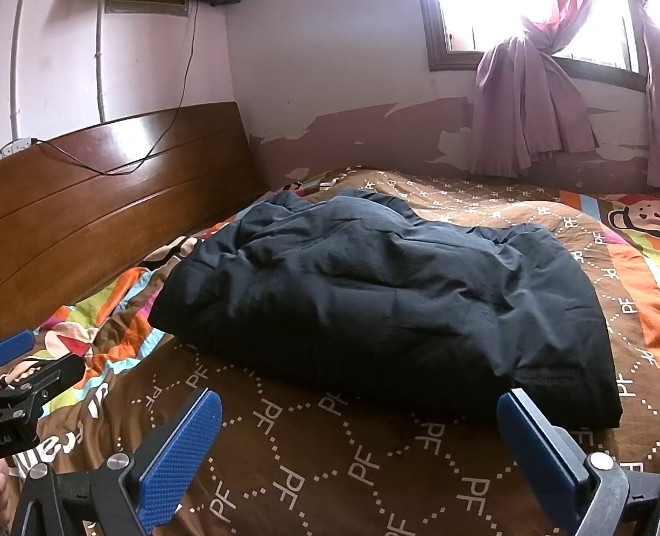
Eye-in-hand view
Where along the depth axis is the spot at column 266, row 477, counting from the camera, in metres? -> The camera sees the spot at column 266, row 477 at a depth of 0.247 m.
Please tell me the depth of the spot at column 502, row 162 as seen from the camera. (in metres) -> Along the camera's viewing axis, the spot at column 502, row 162 is 1.000 m out.
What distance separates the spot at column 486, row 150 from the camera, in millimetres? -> The distance from the camera to the spot at column 486, row 150 is 1024 mm.
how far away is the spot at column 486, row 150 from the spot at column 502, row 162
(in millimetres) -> Straight-line distance, the spot at column 502, row 162 to the spot at column 486, row 150: 73 mm.
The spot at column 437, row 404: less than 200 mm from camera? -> no
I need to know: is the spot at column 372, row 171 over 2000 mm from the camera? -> no
